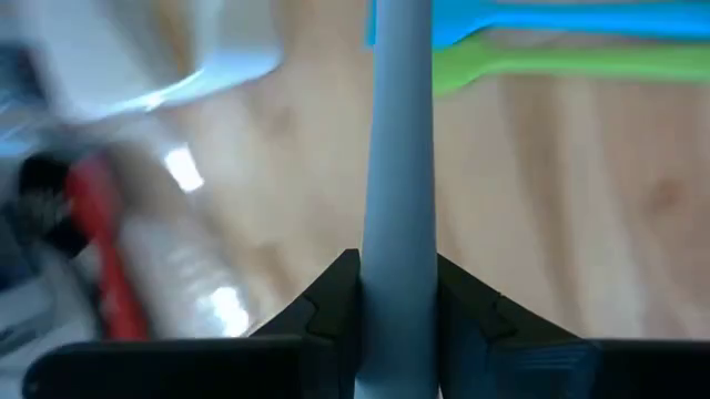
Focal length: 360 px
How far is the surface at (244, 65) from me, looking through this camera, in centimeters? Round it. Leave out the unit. 25
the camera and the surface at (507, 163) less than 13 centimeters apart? no
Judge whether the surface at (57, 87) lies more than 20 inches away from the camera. no
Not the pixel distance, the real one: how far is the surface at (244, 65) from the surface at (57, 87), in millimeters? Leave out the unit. 119
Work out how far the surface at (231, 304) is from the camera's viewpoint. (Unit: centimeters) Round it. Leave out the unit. 34
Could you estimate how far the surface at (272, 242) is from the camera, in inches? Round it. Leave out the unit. 12
